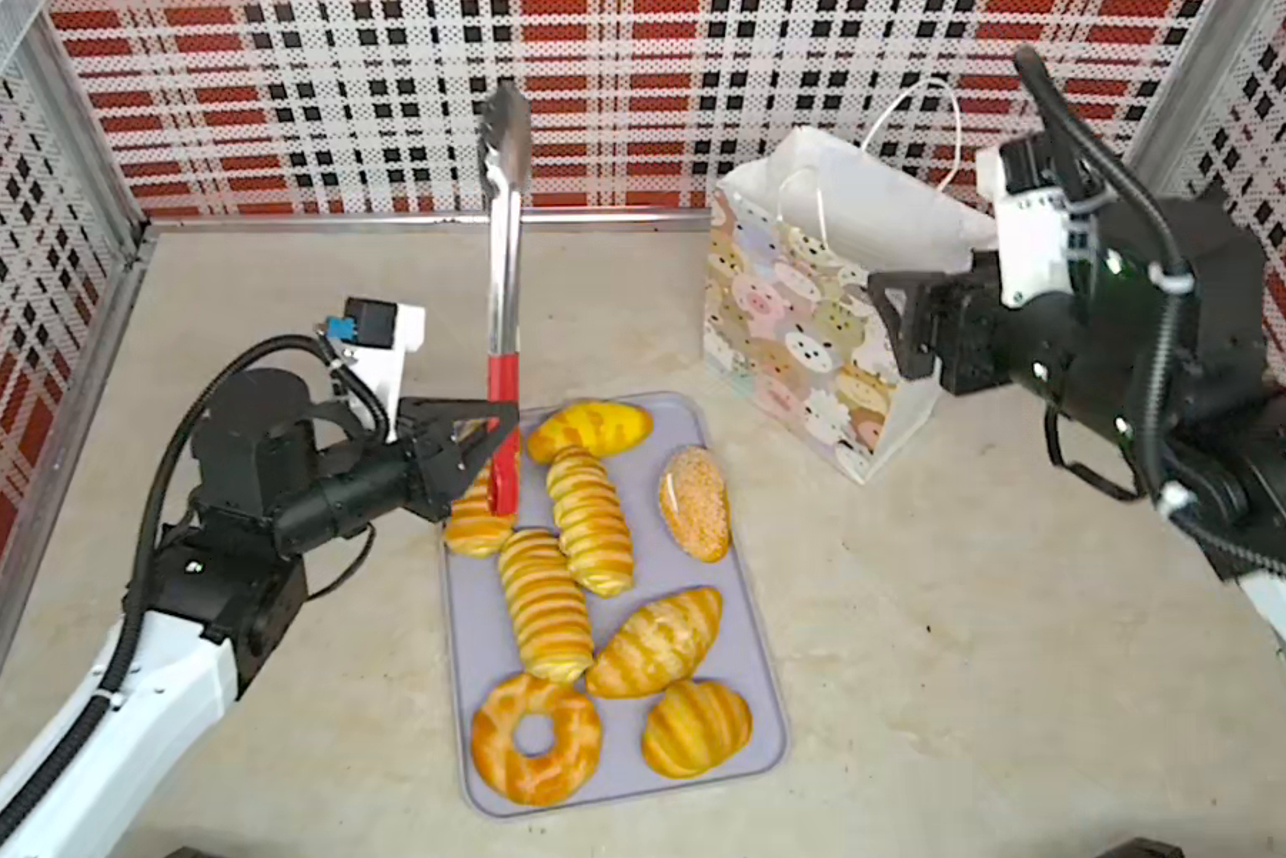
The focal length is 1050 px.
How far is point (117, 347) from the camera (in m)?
1.14
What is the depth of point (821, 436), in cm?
100.5
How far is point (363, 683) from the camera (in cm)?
89.3
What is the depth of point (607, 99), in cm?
116.7
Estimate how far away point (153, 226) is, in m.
1.26
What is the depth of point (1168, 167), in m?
1.16
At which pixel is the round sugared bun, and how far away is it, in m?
(694, 497), 0.941 m
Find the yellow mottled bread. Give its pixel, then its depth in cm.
(594, 424), 100.8 cm
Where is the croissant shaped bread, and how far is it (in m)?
(667, 638), 0.861 m
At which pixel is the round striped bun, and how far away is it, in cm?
(691, 733), 81.8 cm
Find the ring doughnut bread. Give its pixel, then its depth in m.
(573, 754), 0.824 m
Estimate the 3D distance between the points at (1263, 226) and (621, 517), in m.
0.69
